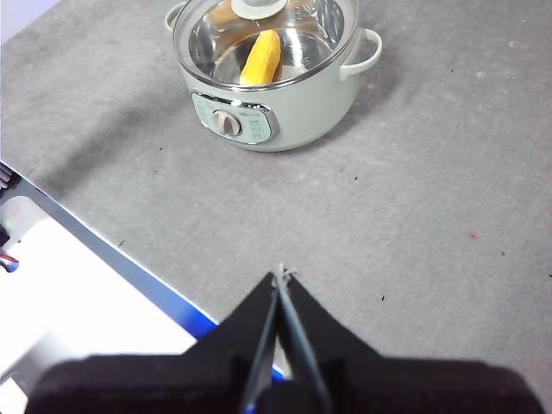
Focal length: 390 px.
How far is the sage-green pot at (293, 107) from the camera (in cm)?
49.3
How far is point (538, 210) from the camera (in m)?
0.468
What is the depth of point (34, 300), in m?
0.501
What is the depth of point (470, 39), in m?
0.612
